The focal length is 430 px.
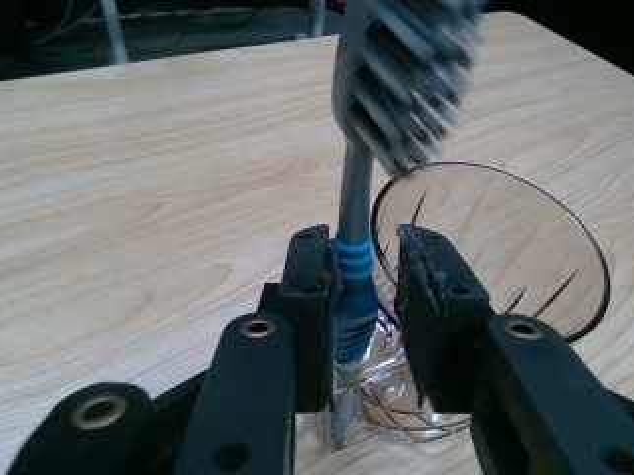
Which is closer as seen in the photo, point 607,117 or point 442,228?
point 442,228

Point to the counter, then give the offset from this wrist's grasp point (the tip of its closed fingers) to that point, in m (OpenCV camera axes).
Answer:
[102,198], offset (-0.143, -0.031, 0.152)

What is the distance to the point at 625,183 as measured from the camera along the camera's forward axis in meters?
0.340

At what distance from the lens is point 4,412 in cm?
18.0

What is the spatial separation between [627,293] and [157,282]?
0.919 feet

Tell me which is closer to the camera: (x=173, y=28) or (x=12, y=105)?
(x=12, y=105)

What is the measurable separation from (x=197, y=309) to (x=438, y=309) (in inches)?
6.69

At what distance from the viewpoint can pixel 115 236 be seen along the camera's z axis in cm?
24.7

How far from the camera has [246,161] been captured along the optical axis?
0.998 ft

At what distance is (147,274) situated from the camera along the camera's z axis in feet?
0.765

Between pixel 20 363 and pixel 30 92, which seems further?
pixel 30 92

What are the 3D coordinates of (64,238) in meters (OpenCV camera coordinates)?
(-0.142, 0.001, 0.242)

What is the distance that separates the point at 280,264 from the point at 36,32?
1.910 metres

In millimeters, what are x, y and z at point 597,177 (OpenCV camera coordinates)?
(226, -49, 341)

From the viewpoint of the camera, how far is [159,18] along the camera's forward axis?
1905 mm

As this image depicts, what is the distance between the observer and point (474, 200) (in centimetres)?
17.1

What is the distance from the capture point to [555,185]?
328mm

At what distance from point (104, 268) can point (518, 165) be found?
304 mm

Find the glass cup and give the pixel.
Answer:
(498, 248)

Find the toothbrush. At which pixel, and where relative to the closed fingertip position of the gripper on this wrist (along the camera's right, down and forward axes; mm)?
[355, 287], offset (-2, 4, -16)
